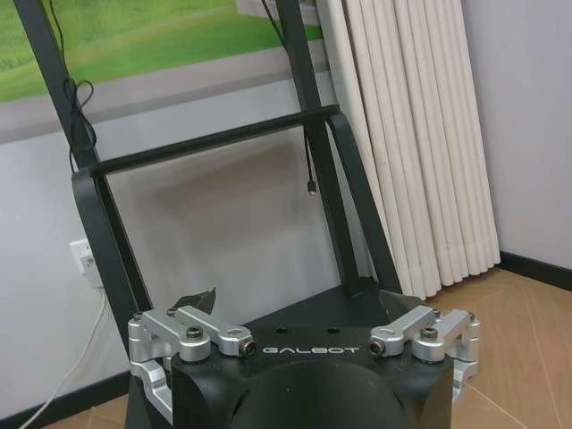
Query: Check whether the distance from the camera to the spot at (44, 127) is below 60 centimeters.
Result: No.
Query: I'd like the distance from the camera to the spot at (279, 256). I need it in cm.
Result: It's roughly 99.9 centimeters from the lens.
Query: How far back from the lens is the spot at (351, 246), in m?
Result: Around 0.928 meters.
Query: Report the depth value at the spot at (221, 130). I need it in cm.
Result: Looks like 90.1 centimeters.
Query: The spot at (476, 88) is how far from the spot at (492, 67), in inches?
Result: I get 2.6 inches.
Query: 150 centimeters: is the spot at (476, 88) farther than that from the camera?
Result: No.
